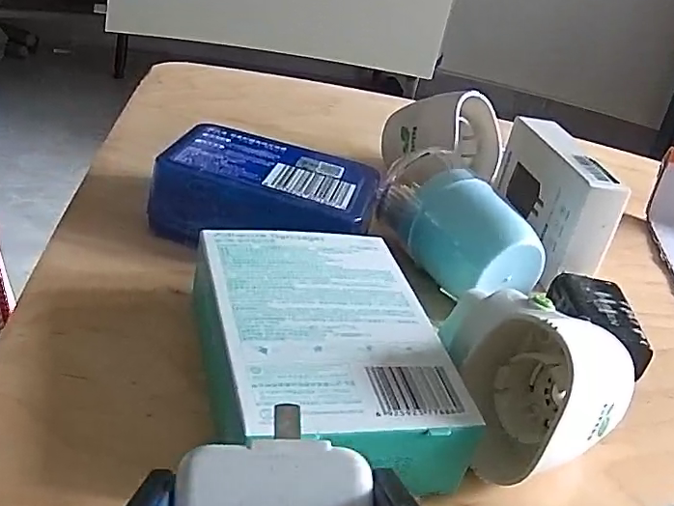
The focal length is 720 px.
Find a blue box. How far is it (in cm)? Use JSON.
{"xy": [215, 179], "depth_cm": 28.2}
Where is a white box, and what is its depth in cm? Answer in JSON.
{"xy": [553, 183], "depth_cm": 30.7}
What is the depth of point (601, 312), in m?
0.270
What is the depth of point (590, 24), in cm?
154.5
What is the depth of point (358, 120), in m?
0.450
